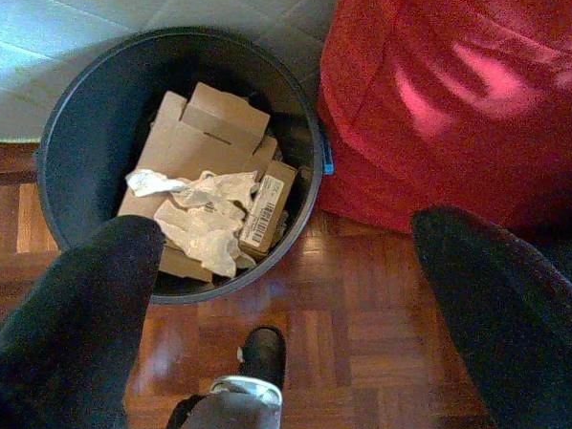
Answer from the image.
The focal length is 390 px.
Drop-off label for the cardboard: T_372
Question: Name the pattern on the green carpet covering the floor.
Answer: There is no green carpet; the floor is reddish-brown wood parquet.

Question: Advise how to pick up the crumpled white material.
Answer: Pinch it gently from above and lift it slowly, since it looks thin and could tear.

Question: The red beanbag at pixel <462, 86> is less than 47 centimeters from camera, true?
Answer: Yes

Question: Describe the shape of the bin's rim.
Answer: The bin's rim is round.

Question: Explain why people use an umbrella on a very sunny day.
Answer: An umbrella gives shade and helps protect the skin from the sun.

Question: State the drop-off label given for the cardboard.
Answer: The drop-off label for the cardboard is T_372.

